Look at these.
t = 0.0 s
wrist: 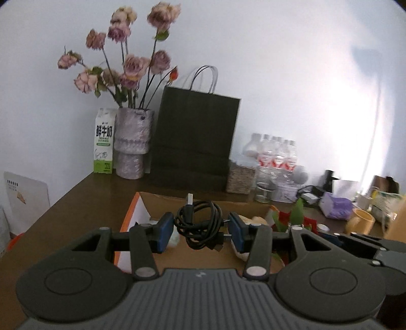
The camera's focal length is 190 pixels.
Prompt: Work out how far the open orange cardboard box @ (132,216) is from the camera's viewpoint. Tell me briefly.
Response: It's roughly 32.1 cm from the lens.

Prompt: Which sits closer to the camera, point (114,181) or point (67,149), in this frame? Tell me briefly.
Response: Point (114,181) sits closer.

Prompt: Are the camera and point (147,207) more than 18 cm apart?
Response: Yes.

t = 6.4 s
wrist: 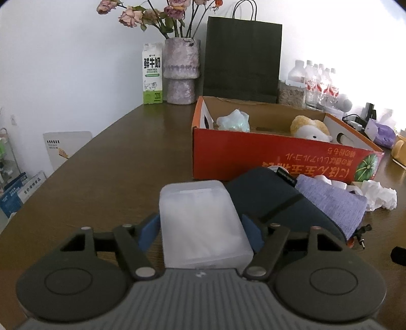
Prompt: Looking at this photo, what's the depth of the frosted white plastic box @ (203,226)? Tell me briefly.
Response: Maybe 12.7 cm.

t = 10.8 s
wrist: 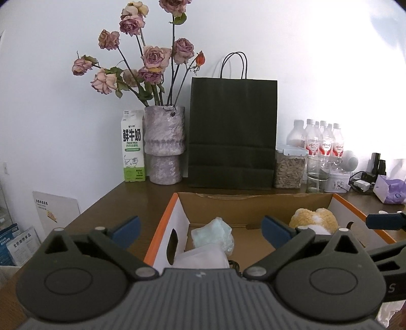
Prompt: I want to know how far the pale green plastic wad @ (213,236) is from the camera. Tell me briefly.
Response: Looks like 24.7 cm.

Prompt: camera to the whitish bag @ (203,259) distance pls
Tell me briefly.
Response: 19.6 cm.

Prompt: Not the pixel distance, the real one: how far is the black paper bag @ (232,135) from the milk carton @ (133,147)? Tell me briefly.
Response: Somewhere around 31.4 cm.

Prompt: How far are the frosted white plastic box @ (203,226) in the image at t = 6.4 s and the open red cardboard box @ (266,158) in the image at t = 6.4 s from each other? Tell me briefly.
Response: Estimated: 14.0 cm.

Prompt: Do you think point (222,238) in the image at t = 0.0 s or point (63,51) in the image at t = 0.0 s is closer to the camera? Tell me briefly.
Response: Should be point (222,238) in the image at t = 0.0 s.

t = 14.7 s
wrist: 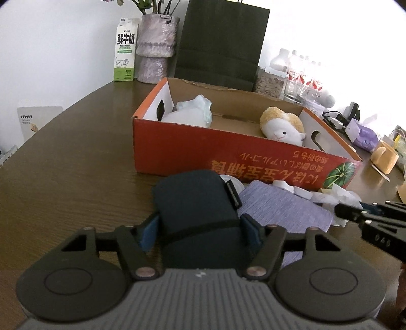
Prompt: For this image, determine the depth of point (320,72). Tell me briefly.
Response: 59.4 cm from the camera.

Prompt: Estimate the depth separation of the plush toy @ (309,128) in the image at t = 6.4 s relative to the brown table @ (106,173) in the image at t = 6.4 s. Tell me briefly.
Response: by 6.4 cm

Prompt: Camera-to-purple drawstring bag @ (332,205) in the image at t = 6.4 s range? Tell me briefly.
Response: Its depth is about 17.0 cm.

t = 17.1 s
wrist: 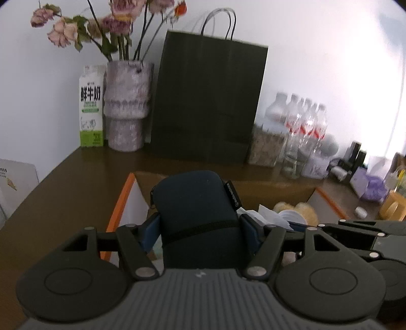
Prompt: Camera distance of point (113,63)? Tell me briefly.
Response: Somewhere near 37.2 cm.

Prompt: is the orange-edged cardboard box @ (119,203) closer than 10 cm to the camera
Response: No.

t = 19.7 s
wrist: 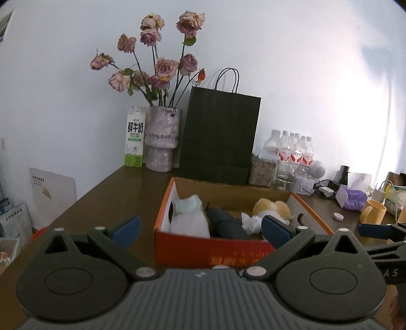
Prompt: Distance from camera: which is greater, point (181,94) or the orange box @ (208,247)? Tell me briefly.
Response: That would be point (181,94).

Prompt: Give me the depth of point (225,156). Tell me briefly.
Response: Estimated at 68.3 cm.

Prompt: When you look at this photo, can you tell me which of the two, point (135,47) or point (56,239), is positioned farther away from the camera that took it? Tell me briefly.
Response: Point (135,47) is further away.

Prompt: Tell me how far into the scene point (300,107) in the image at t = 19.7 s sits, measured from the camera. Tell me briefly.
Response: 72.8 cm from the camera.

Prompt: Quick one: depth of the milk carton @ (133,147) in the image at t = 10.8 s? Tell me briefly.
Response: 58.4 cm.

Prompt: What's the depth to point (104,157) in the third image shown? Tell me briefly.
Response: 70.8 cm or so.

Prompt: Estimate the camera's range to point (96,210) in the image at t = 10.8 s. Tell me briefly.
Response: Its depth is about 40.4 cm.

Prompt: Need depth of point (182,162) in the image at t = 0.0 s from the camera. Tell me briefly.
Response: Maybe 62.7 cm.

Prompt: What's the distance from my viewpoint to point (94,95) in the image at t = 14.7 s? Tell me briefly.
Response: 43.3 cm.

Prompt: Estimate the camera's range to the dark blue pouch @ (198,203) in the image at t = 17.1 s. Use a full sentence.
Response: The camera is 14.0 cm from the dark blue pouch @ (198,203) in the image at t = 17.1 s.

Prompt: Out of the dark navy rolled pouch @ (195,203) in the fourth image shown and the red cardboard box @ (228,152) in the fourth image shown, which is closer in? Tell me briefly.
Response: I'd say the dark navy rolled pouch.

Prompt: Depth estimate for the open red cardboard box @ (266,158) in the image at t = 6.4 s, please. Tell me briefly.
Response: About 22.9 cm from the camera.

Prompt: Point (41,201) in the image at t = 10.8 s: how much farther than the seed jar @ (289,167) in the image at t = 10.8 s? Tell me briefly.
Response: 27.3 cm farther.

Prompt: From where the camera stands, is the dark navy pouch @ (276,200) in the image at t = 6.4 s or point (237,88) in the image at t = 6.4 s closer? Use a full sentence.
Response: The dark navy pouch @ (276,200) in the image at t = 6.4 s is closer.

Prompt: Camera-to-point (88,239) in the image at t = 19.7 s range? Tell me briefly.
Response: Roughly 7.9 cm.

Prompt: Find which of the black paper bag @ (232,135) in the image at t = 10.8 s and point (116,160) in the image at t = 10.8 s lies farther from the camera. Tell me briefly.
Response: Point (116,160) in the image at t = 10.8 s, by depth.

